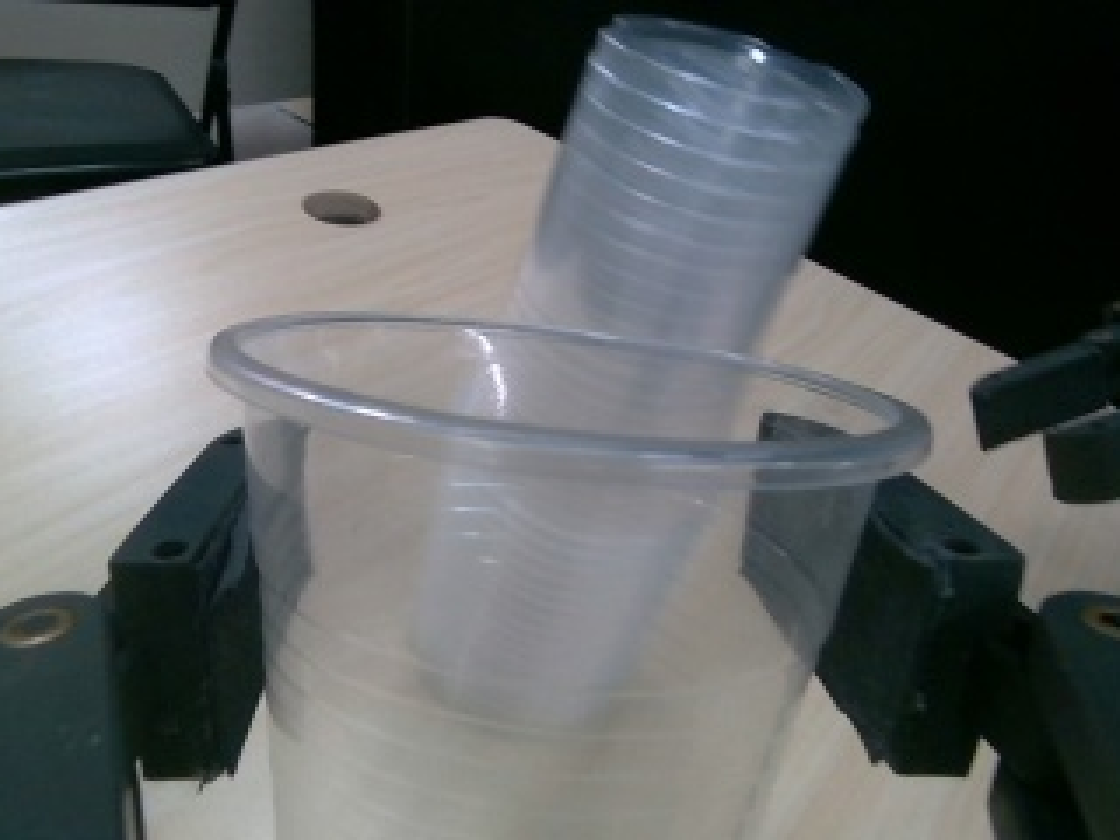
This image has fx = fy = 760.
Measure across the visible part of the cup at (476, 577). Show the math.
Real size: about 5.3 cm
Opposite edges: (264, 577), (845, 577)
Apparent size = 845 - 264 = 581 px
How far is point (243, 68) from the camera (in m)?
1.730
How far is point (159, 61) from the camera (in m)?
1.413
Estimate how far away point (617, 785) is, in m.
0.066
